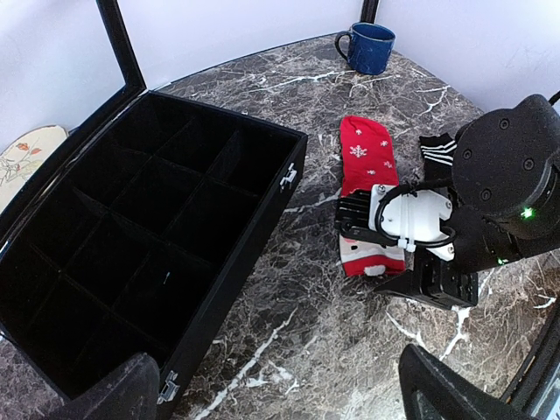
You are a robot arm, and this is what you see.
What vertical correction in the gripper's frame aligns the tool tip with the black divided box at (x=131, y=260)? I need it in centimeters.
down 8.7
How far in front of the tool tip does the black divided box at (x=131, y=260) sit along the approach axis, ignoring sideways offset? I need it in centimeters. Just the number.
19.4
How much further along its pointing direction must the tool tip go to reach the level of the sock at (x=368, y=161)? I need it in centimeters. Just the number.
33.0
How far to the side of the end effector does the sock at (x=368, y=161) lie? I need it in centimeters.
right 12.9
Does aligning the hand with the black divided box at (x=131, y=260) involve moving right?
No.
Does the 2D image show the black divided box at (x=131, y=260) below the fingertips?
No.
